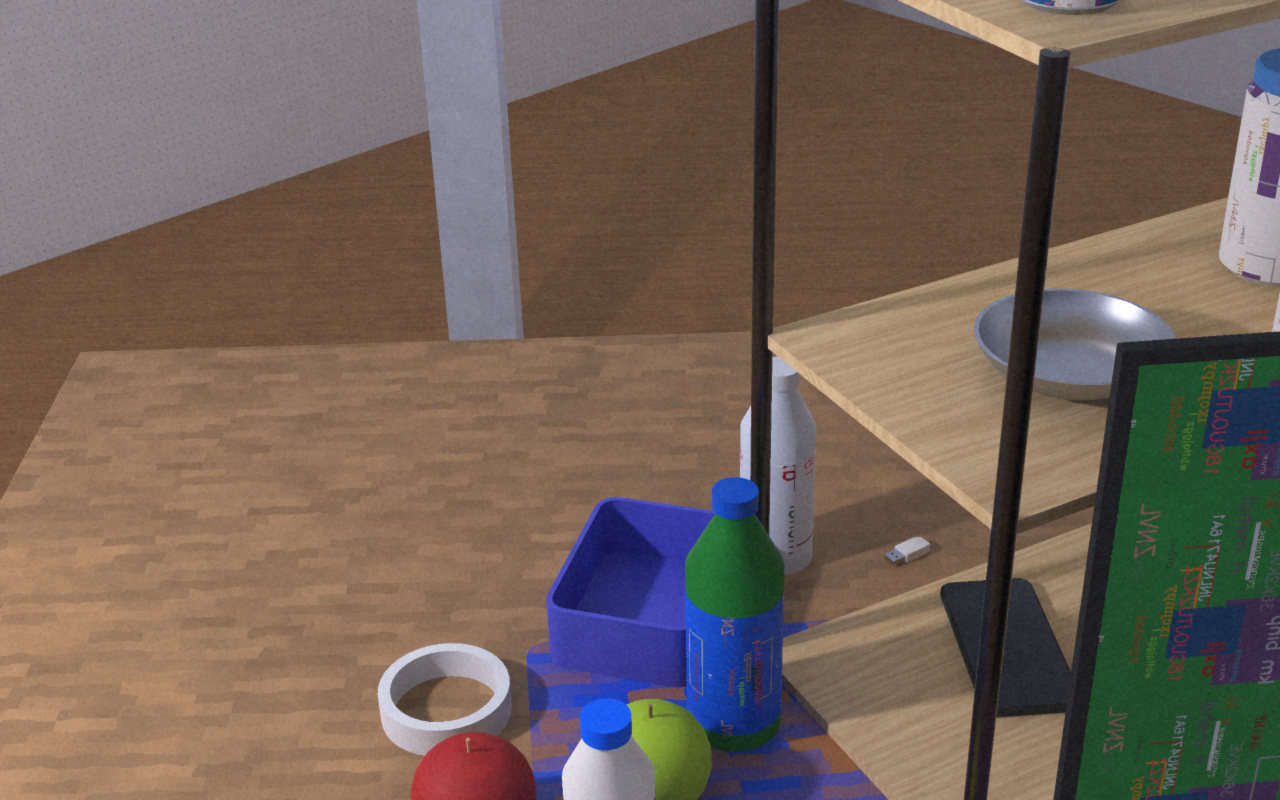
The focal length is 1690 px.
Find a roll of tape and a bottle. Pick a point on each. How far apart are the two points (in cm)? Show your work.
Roll of tape: pixel (437, 667), depth ≈ 123.5 cm
Bottle: pixel (735, 623), depth ≈ 110.6 cm
Difference in the image plane ≈ 21.6 cm
Depth difference = 123.5 - 110.6 = 12.9 cm
Distance = √(difference in the image plane² + depth difference²) = √(21.6² + 12.9²) = 25.2 cm
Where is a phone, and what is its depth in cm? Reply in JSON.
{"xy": [1025, 648], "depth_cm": 122.4}
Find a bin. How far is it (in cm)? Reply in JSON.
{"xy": [629, 584], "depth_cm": 132.4}
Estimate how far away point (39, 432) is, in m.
1.546
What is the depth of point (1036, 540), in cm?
136.5
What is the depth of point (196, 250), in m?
3.270
